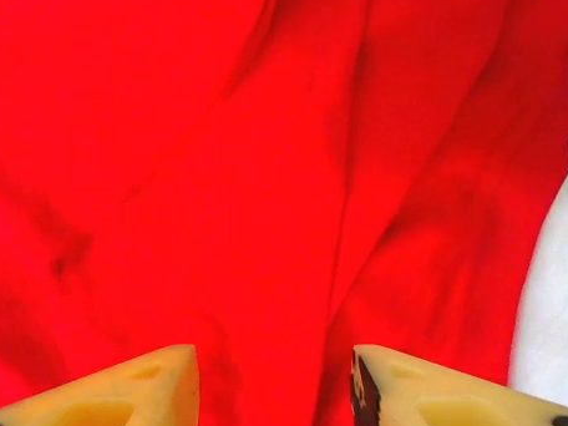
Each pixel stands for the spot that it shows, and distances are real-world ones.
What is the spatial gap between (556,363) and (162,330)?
0.140 m

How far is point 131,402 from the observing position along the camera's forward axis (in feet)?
0.233

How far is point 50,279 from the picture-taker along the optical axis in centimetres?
18.8

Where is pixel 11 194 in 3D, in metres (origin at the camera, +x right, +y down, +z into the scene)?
(-0.107, -0.007, 0.187)

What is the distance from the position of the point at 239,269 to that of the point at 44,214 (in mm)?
80

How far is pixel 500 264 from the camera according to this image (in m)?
0.168

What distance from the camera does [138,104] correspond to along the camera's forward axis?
0.583ft

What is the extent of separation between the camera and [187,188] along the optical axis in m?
0.179

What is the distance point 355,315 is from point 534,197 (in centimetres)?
7.3

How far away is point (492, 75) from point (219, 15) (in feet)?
0.319

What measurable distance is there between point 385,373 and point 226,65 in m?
0.127

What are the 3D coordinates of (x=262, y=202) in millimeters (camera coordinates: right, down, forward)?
(-8, -4, 176)

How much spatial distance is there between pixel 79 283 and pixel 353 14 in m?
0.142

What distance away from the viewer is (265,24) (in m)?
0.170

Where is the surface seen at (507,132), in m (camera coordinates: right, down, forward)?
(0.076, -0.027, 0.167)

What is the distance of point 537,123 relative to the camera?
0.549 ft

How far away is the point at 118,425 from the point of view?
7.3 centimetres

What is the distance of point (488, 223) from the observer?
6.58 inches
